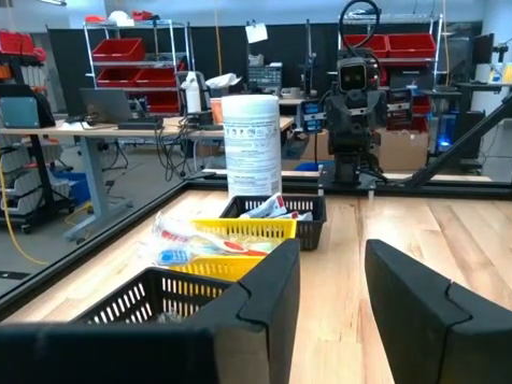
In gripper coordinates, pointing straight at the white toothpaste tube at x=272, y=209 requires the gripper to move down.
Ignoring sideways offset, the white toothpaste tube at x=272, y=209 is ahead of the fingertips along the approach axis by 399 mm.
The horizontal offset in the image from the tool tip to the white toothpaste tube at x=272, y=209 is 58 mm to the left.
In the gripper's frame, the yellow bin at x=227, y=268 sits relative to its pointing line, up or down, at 144 mm down.
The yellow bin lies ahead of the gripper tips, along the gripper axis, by 228 mm.
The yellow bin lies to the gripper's left.
